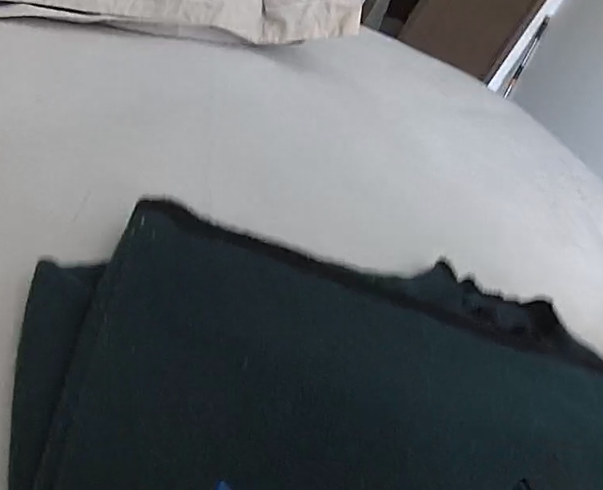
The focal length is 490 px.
What's the camera's distance to the dark teal garment near (x=335, y=439), in inches? Answer in a sentence.
Answer:
The dark teal garment near (x=335, y=439) sits 6.1 inches from the camera.
Measure the straight-line distance from the dark teal garment near (x=335, y=439) to the spot at (x=587, y=480). (Unit: inches) Answer in a sentence.
Answer:
Taking depth into account, the dark teal garment near (x=335, y=439) and the spot at (x=587, y=480) are 5.1 inches apart.
I'd like to know which is nearer the camera: the spot at (x=224, y=85) or the spot at (x=158, y=285). Answer in a sentence.
Answer:
In the depth comparison of the spot at (x=224, y=85) and the spot at (x=158, y=285), the closer one is the spot at (x=158, y=285).
How far does the spot at (x=587, y=480) lie from the point of view of this shot, in inches? Tell me briefly.
Answer:
The spot at (x=587, y=480) sits 7.0 inches from the camera.
In three-dimensional space, how far apart are the spot at (x=102, y=80) and the spot at (x=93, y=461), in inches? Reply in plain English.
Answer:
Straight-line distance, the spot at (x=102, y=80) to the spot at (x=93, y=461): 13.0 inches.
camera to the spot at (x=93, y=461) distance pls
(Unit: inches) Answer in a sentence.
Answer:
From the viewpoint of this photo, the spot at (x=93, y=461) is 4.7 inches away.
